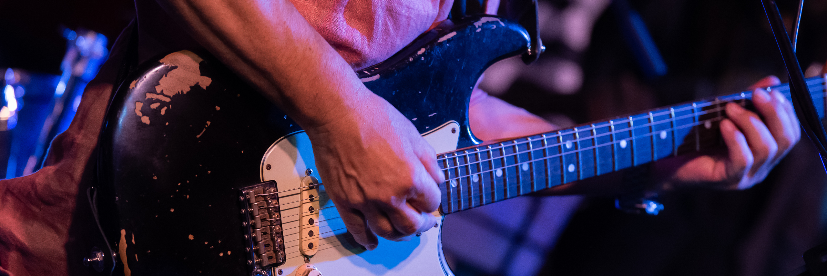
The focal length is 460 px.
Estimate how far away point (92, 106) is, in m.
0.482
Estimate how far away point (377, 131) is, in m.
0.415
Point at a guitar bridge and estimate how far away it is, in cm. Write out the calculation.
Position in the image: (262, 225)
Edge pixels: (258, 184), (266, 267)
Apparent size = sqrt((266 - 258)^2 + (267 - 184)^2) = 83 px
Actual size ≈ 7.8 cm
Depth = focal length * actual size / apparent size = 460 * 7.8 / 83 = 43.2 cm
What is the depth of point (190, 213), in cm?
39.7
